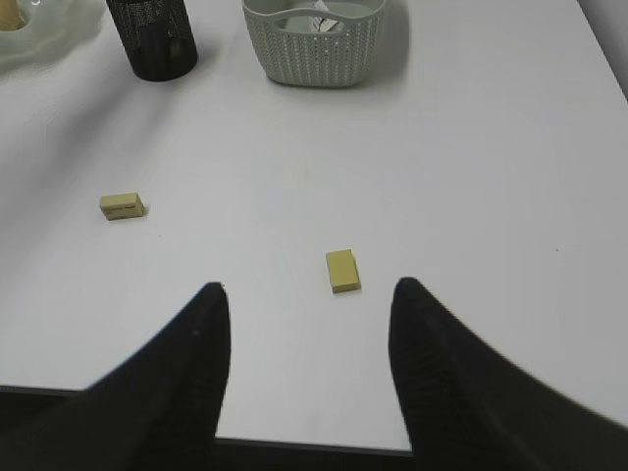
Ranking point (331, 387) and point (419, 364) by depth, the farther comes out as point (331, 387).
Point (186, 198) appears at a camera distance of 439 mm.
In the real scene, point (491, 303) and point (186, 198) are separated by 273 mm, point to point.
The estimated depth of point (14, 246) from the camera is 417 mm.
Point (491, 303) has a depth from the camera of 361 mm.
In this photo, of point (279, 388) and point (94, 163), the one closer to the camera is point (279, 388).
